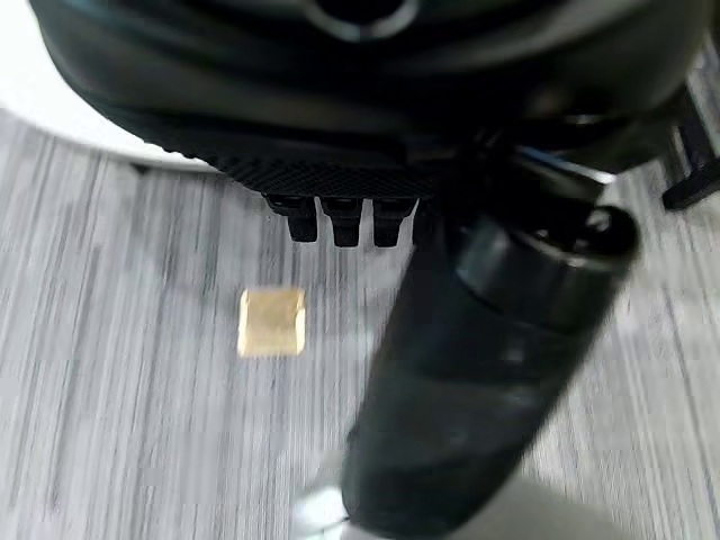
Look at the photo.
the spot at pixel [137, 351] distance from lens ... 24 in
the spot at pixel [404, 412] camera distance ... 3 in
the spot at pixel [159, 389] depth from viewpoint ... 24 in
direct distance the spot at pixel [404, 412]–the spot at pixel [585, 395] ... 26 in
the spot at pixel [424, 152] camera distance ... 2 in
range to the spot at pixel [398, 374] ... 3 in
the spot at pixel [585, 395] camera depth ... 23 in
